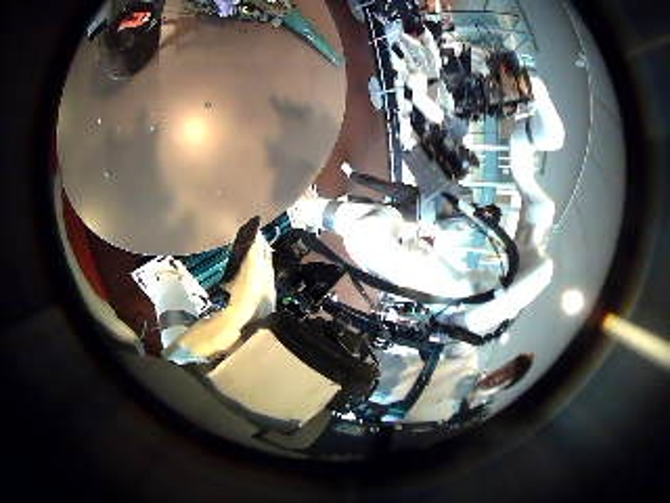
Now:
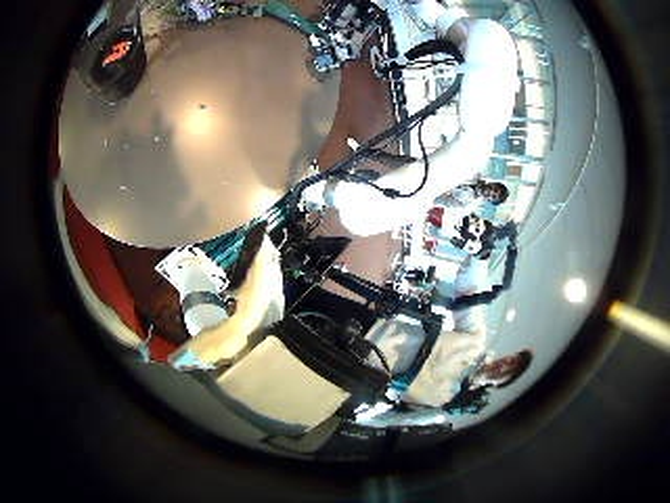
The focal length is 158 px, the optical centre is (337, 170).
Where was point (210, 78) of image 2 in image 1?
[219, 77]
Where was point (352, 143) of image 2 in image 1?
[347, 168]
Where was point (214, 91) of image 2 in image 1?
[221, 91]
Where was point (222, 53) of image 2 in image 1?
[236, 55]
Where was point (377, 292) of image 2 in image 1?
[372, 322]
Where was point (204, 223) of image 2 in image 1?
[192, 233]
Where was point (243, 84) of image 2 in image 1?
[252, 90]
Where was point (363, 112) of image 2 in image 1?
[358, 139]
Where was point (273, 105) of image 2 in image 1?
[279, 117]
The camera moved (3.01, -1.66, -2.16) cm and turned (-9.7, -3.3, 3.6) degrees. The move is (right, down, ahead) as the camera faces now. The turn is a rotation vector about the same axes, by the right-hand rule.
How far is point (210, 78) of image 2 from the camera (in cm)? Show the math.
Match in image 1: (219, 77)
Lens distortion: too large to triangulate
Estimated depth ≈ 23.0 cm
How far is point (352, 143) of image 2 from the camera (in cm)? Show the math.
Match in image 1: (347, 168)
Lens distortion: small
Corrected for the turn = (347, 168) rotated by (9.7, 3.3, -3.6) degrees = (355, 140)
Parallax in x = 355 − 352 = 3 px, too small to triangulate
Estimated depth ≈ 187.8 cm
